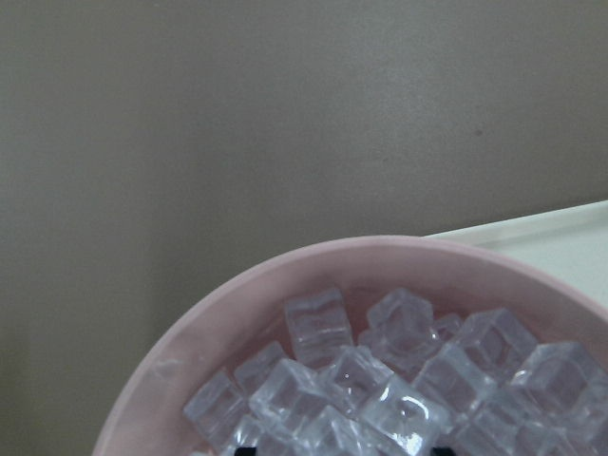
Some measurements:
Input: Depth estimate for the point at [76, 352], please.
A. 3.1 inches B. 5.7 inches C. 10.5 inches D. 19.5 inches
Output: C.
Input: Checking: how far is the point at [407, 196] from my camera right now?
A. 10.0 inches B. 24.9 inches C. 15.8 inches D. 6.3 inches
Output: A.
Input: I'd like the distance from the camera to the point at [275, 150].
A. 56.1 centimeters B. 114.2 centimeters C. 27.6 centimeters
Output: C.
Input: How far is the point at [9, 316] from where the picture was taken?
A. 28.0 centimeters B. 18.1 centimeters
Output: A.
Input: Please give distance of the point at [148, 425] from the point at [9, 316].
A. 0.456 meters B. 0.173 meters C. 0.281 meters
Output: B.
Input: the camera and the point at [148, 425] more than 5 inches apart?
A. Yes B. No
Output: A.
